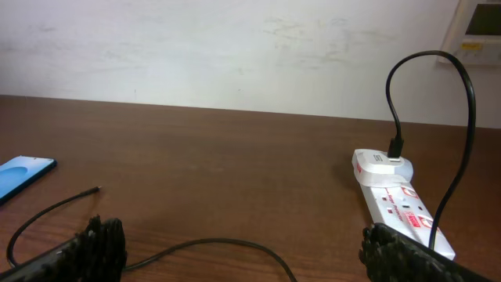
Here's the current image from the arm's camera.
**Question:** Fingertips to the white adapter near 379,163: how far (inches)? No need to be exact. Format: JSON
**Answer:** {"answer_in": 12}

